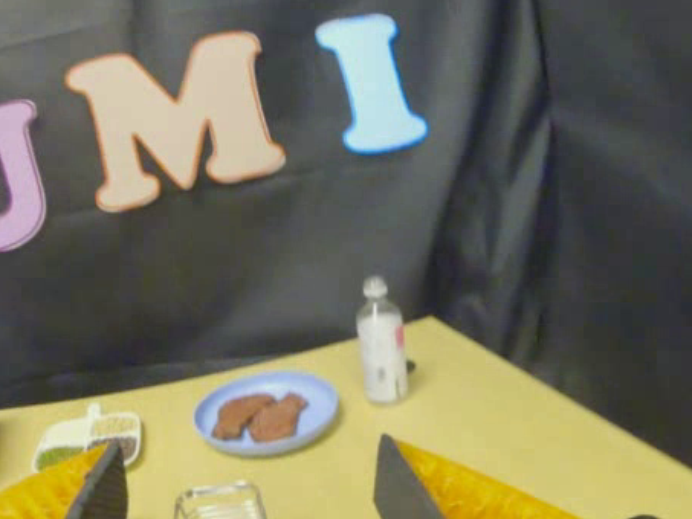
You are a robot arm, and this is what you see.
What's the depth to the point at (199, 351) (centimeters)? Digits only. 99.6
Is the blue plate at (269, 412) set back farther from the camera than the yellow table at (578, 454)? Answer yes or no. yes
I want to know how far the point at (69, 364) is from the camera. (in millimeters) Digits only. 916
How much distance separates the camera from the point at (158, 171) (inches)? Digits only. 34.7
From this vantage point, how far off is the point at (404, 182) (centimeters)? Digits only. 99.3
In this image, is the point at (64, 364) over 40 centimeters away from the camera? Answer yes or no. yes
